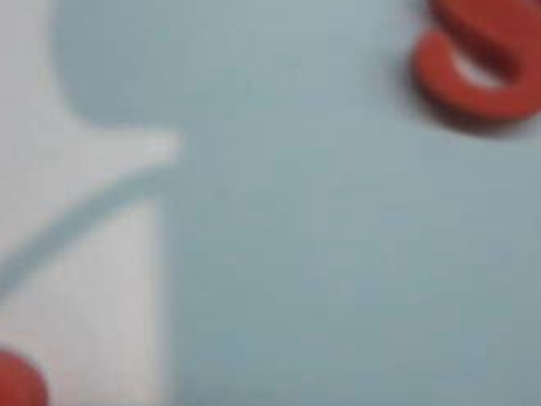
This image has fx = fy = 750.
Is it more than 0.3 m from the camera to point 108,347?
no

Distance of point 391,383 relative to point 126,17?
~0.059 m

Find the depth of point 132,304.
~0.101 m

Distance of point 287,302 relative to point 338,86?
~0.029 m

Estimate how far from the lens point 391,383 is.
~0.098 m

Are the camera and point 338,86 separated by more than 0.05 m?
yes

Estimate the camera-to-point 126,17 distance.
~0.099 m

